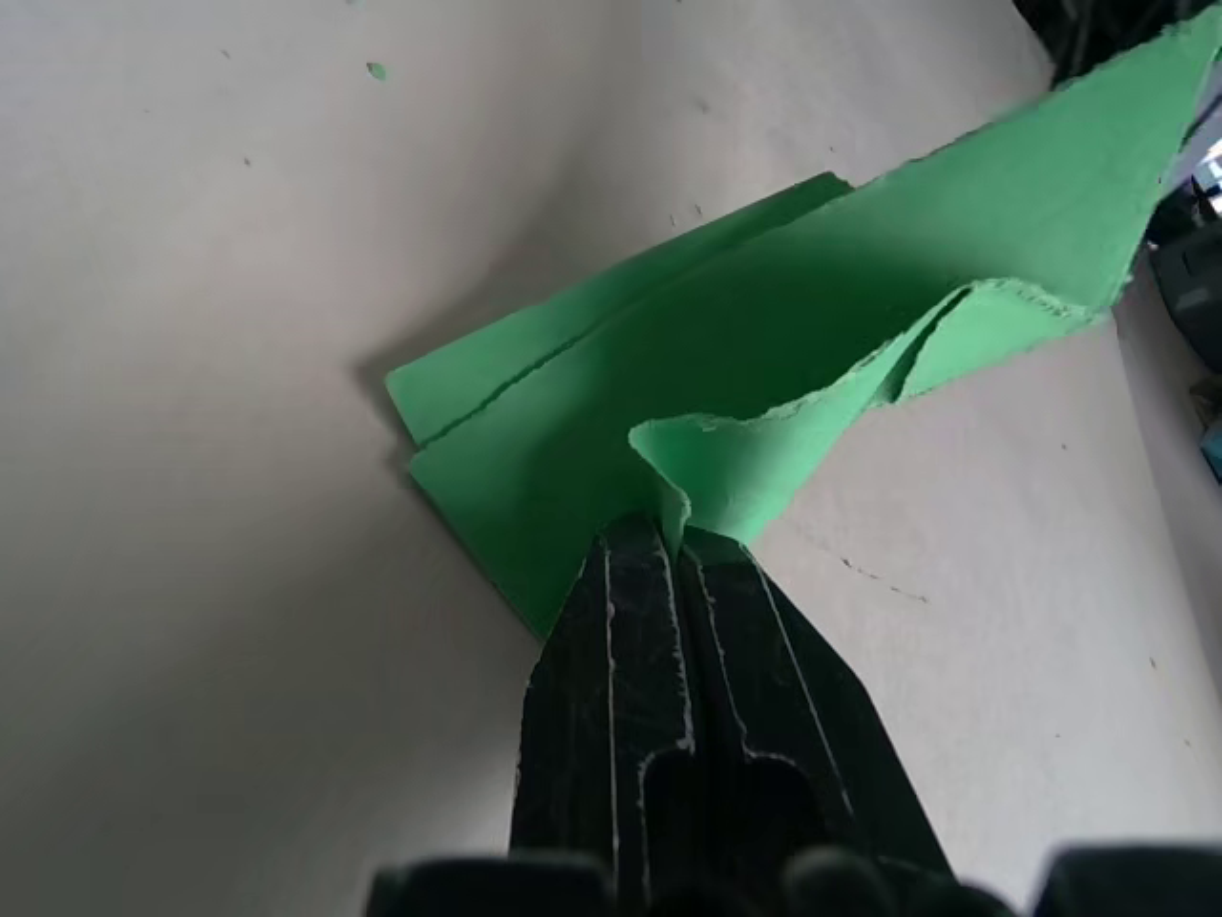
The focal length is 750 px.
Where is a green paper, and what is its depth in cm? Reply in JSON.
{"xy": [676, 390], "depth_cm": 11.4}
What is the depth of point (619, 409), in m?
0.110
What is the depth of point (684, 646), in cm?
7.0
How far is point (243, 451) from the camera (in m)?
0.078
